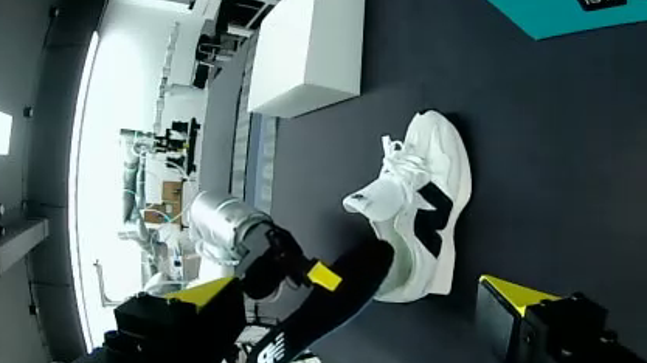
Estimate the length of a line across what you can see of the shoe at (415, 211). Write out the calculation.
True size ~ 25.1 cm
Opposite edges: (391, 139), (444, 294)
Size in the image = sqrt((444 - 391)**2 + (294 - 139)**2) = 164 px
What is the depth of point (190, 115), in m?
3.691
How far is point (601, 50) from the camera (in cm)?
30.5
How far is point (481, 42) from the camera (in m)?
0.460
